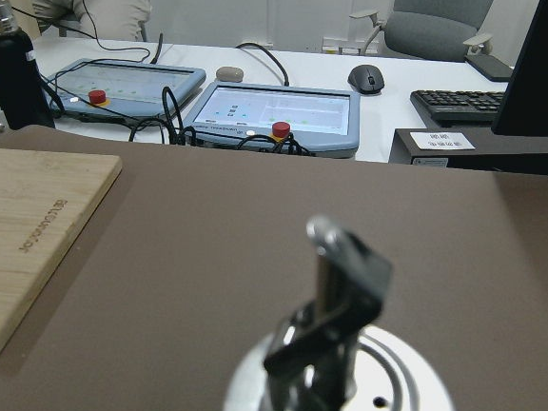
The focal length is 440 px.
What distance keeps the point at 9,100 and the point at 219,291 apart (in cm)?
45.9

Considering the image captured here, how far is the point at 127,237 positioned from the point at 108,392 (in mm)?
148

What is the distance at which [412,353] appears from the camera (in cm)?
23.5

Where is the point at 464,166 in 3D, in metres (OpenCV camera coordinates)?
(0.266, -0.055, 0.608)

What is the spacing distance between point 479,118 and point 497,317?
0.56 m

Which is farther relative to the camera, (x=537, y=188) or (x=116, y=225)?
(x=537, y=188)

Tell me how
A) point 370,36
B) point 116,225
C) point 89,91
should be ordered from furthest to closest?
point 370,36 > point 89,91 > point 116,225

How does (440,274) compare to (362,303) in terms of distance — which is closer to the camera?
(362,303)

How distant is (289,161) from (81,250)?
0.785 feet

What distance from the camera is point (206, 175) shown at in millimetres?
479

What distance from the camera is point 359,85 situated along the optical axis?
931mm

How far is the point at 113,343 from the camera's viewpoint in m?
0.31

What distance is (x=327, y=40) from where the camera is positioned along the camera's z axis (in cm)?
228.5

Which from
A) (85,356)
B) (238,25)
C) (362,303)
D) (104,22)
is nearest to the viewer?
(362,303)

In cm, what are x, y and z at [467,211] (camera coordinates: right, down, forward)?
(19.5, 0.6, 44.0)

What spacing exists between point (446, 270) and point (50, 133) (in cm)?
46.0

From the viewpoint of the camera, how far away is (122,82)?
86.3 cm

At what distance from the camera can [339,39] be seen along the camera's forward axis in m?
2.28

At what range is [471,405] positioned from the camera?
28.0cm

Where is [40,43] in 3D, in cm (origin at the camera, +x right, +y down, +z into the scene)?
(-60.3, -41.9, 113.3)

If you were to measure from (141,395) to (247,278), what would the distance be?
118 millimetres

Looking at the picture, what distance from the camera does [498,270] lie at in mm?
375
